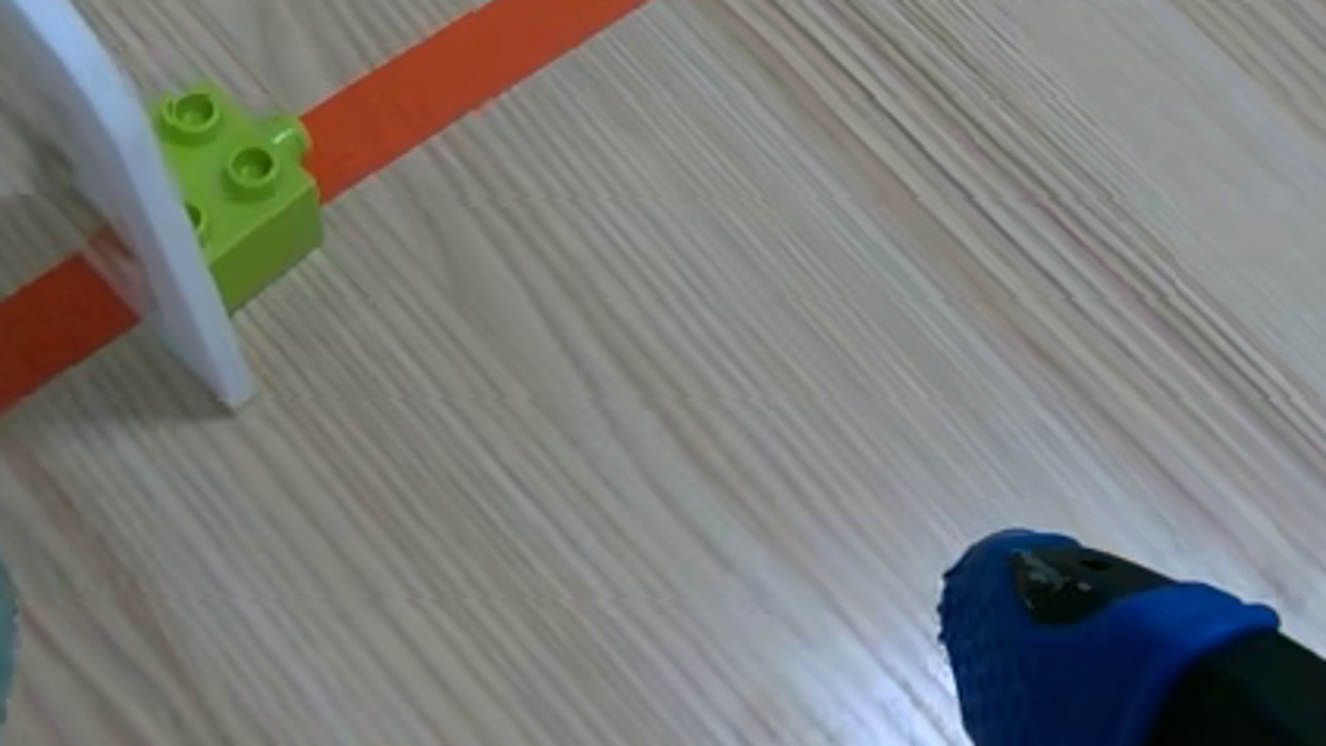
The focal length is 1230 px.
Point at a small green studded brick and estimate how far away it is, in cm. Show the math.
Pixel: (236, 164)
Endpoints: (212, 86), (284, 270)
Apparent span = √((284 − 212)² + (270 − 86)²) = 198 px
Real span ≈ 3.5 cm
Distance from the camera = focal length × real span ÷ apparent span = 1230 × 3.5 ÷ 198 = 21.7 cm
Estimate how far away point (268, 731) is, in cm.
21.3
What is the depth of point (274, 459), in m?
0.228
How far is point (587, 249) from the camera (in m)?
0.244
